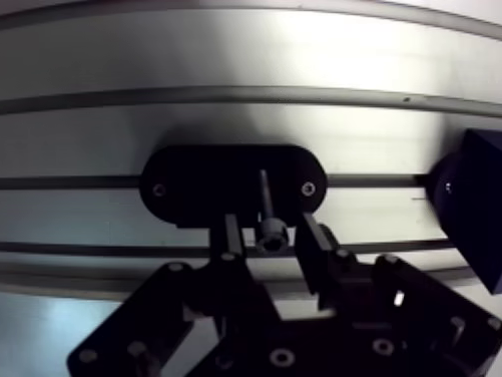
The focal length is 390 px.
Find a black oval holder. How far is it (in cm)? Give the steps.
Location: (188, 185)
Endpoints: (138, 186), (327, 186)
Apparent size = 327 - 138 = 189 px
Physical size ~ 10.4 cm
Distance from the camera = focal length * physical size / apparent size = 390 * 10.4 / 189 = 21.5 cm
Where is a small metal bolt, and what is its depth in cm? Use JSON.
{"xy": [267, 206], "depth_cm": 18.5}
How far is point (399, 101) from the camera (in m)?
0.197
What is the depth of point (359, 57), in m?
0.181
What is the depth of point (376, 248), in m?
0.233
